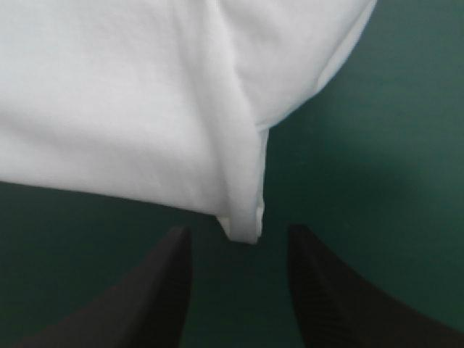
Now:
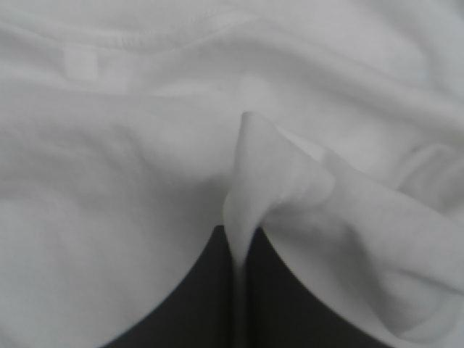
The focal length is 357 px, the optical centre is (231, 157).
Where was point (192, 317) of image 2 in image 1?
on the gripper
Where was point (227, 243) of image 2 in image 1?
on the gripper
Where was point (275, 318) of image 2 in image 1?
on the gripper
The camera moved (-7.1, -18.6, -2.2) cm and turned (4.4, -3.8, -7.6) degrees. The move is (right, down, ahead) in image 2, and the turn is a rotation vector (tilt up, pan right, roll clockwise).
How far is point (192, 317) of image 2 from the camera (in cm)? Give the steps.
In image 1: it moves with the camera, so can't triangulate
Depth by eye ≈ 6.9 cm
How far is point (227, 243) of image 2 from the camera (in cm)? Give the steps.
In image 1: it moves with the camera, so can't triangulate
Depth by eye ≈ 10.3 cm
